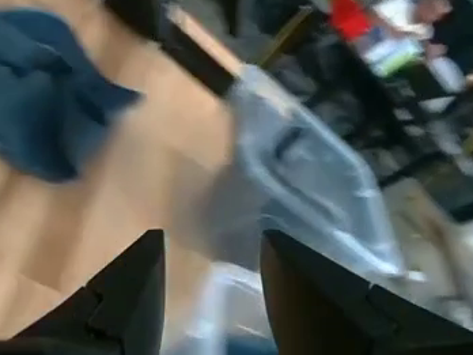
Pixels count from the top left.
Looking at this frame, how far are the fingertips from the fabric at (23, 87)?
35.4 centimeters

